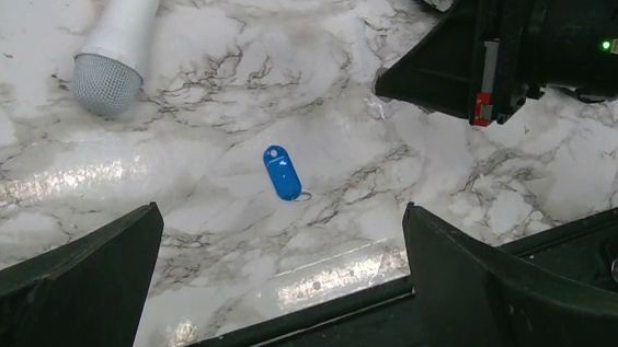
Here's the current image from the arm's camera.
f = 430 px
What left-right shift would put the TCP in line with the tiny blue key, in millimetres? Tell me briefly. My estimate is 13 mm to the left.
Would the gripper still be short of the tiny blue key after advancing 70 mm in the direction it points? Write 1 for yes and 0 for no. 1
